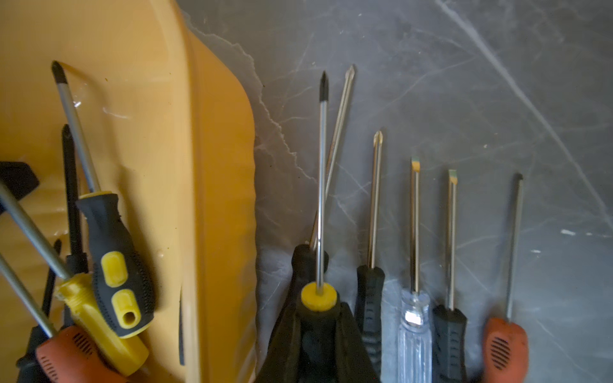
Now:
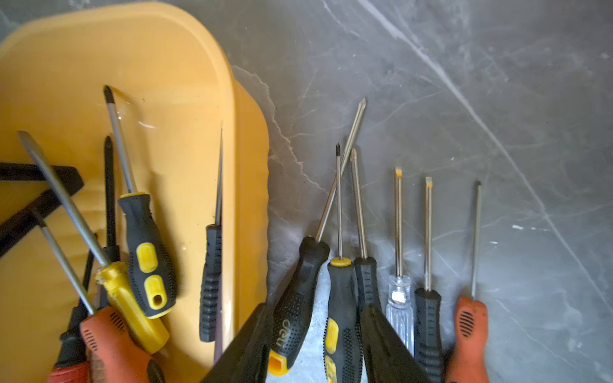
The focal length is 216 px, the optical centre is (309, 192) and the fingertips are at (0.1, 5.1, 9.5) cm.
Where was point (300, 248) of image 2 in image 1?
[292, 258]
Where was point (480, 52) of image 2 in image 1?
[527, 3]
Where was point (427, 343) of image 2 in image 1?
[449, 375]
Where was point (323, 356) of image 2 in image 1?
out of view
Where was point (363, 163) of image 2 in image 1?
[369, 154]
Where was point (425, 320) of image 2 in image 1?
[446, 347]
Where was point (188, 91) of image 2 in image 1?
[156, 67]
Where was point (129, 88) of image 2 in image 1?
[86, 65]
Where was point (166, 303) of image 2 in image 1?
[140, 320]
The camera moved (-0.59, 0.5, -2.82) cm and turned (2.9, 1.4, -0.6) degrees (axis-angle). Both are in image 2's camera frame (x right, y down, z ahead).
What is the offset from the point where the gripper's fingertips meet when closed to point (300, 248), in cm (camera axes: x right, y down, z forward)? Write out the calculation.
Match in image 1: (292, 258)
Lens distortion: small
Without the rotation = (292, 258) rotated by (-2.9, -1.4, 0.6) degrees = (286, 270)
Disparity in y = 270 - 248 = 22 px
Pixels from centre = 270 - 192 = 78 px
Depth = (focal length * move down - pixels from centre * move ahead) / disparity = (216 * 0.5 - 78 * (-2.82)) / 22 = (108 - (-219.96)) / 22 = 327.96 / 22 = 14.9 cm
Right of the camera: about -0.6 cm
Down from the camera: about 3.6 cm
From the fingertips = (right, down, depth) - fingertips = (-0.6, 3.6, 14.9) - (0.1, 5.1, 9.5) = (-0.7, -1.5, 5.4) cm
Between the fingers? no
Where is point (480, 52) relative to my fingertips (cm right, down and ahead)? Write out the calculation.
Match in image 1: (527, 3)
Lens distortion: small
Without the rotation = (527, 3) rotated by (-2.9, -1.4, 0.6) degrees = (510, 28)
Disparity in x = 510 - 480 = 30 px
Pixels from centre = 510 - 309 = 201 px
Depth = (focal length * move right - pixels from centre * move ahead) / disparity = (216 * (-0.59) - 201 * (-2.82)) / 30 = (-127.44 - (-566.82)) / 30 = 439.38 / 30 = 14.6 cm
Right of the camera: about 11.6 cm
Down from the camera: about -8.9 cm
From the fingertips = (right, down, depth) - fingertips = (11.6, -8.9, 14.6) - (0.1, 5.1, 9.5) = (11.5, -14.0, 5.1) cm
Between the fingers? no
